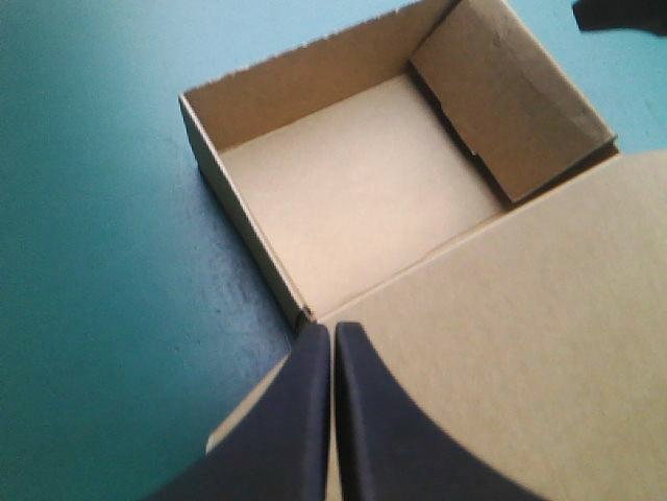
[request] Estimate the true distance between the spot at column 286, row 312 and the spot at column 53, row 358.
[reply] 181 mm.
[request] Between the spot at column 346, row 91 and the spot at column 53, row 358, what's closest to the camera?
[reply] The spot at column 53, row 358.
[request] Quick one: depth of the spot at column 44, row 333?
[reply] 407 mm.
[request] What distance separates the spot at column 164, row 32 from the camera?
[reply] 525 mm.
[request] between the spot at column 271, row 478 and the spot at column 286, row 312 which is further from camera
[reply] The spot at column 286, row 312.
[request] depth from camera for the spot at column 67, row 433
[reply] 383 mm.
